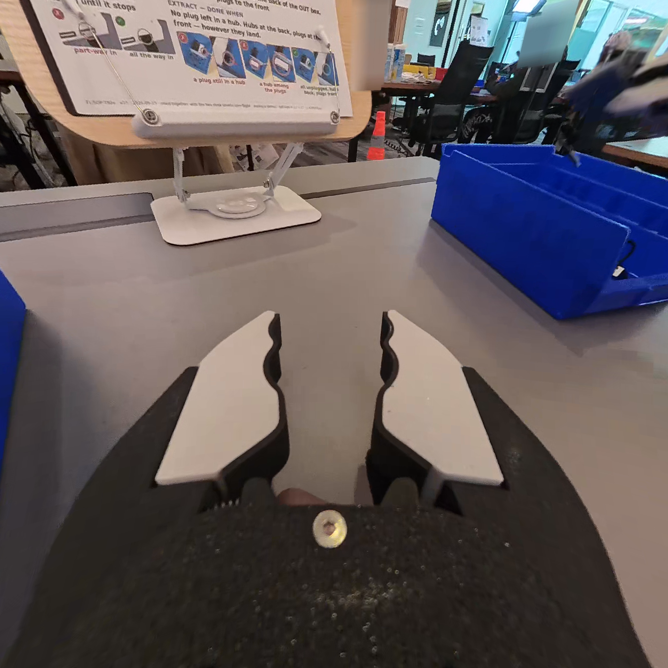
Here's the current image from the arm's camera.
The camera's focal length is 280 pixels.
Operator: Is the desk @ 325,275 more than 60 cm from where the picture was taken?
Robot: No
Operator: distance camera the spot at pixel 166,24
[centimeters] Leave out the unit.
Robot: 25.0
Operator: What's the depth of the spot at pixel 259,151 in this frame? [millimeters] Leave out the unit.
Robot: 2118
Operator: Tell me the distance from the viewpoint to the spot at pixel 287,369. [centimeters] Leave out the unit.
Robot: 22.8
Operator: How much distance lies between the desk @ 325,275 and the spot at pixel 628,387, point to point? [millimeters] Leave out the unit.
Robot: 299
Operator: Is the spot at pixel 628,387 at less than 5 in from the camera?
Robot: No
